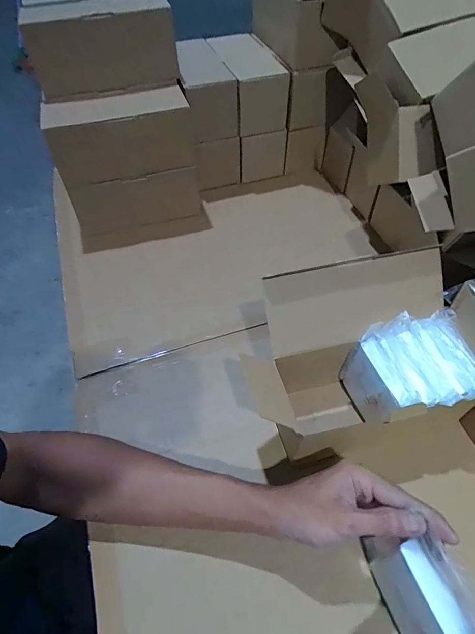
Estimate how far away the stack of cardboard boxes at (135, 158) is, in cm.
64.4
